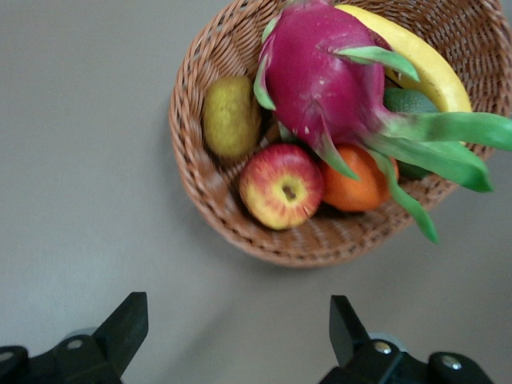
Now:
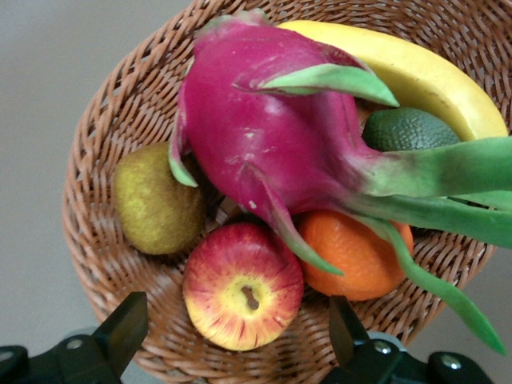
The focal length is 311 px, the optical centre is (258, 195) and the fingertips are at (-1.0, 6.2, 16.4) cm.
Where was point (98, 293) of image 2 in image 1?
[188, 170]
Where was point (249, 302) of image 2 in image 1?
[288, 195]
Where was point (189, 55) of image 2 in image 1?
[269, 15]
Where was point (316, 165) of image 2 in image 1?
[354, 111]
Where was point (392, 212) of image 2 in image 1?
[394, 150]
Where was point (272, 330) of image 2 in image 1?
[300, 215]
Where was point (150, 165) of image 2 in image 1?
[239, 89]
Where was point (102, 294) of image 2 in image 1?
[191, 172]
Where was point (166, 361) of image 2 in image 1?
[227, 224]
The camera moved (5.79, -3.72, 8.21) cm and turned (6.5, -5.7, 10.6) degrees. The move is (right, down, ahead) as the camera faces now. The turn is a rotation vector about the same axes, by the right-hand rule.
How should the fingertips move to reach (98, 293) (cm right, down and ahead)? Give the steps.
Match in image 1: (188, 170)
Lens distortion: small
Corrected for the turn = (188, 170) rotated by (-6.5, 5.7, -10.6) degrees = (220, 216)
Shift in x = 220 − 98 = 122 px
Pixels from centre = 220 − 258 = -38 px
Depth = (focal length × move right − pixels from centre × move ahead) / shift = (311 × 5.79 − (-38) × 8.21) / 122 = (1800.69 − (-311.98)) / 122 = 2112.67 / 122 = 17.3 cm
Right of the camera = (x − centre x) × depth / focal length = (98 − 258) × 17.3 / 311 = -8.9 cm
Down from the camera = (y − centre y) × depth / focal length = (293 − 195) × 17.3 / 311 = 5.5 cm
From the fingertips = (right, down, depth) − fingertips = (-8.9, 5.5, 17.3) − (-1.0, 6.2, 16.4) = (-7.9, -0.7, 0.9) cm
Would closing now pinch that exact spot? no
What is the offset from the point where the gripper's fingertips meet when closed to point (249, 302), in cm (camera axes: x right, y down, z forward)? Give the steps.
Match in image 1: (288, 195)
Lens distortion: small
Corrected for the turn = (288, 195) rotated by (-6.5, 5.7, -10.6) degrees = (323, 222)
Shift in y = 222 − 302 = -80 px
Pixels from centre = 222 − 195 = 27 px
Depth = (focal length × move down − pixels from centre × move ahead) / shift = (311 × (-3.72) − 27 × 8.21) / (-80) = (-1156.92 − 221.67) / (-80) = -1378.59 / (-80) = 17.2 cm
Right of the camera = (x − centre x) × depth / focal length = (249 − 258) × 17.2 / 311 = -0.5 cm
Down from the camera = (y − centre y) × depth / focal length = (302 − 195) × 17.2 / 311 = 5.9 cm
From the fingertips = (right, down, depth) − fingertips = (-0.5, 5.9, 17.2) − (-1.0, 6.2, 16.4) = (0.5, -0.3, 0.8) cm
Would closing now pinch that exact spot? maybe
